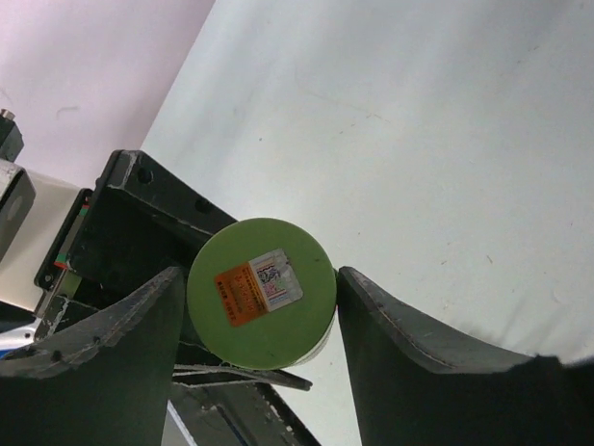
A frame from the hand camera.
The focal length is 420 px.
Prompt: Find the distance between the spot at pixel (x=565, y=253) and the camera. Give it in cm. Answer in a sentence.
Response: It's about 33.8 centimeters away.

Prompt: How much distance separates the camera from the spot at pixel (x=542, y=191)? Give it in cm. Tell me briefly.
Response: Depth: 35.5 centimeters.

Prompt: How far away from the viewer does the spot at pixel (x=154, y=163) sit? Give it in cm. Tell me briefly.
Response: 19.0 centimeters.

Prompt: I'm trying to tell which is farther from the camera, the spot at pixel (x=340, y=400) or the spot at pixel (x=222, y=223). Tell me briefly.
Response: The spot at pixel (x=340, y=400), I'd say.

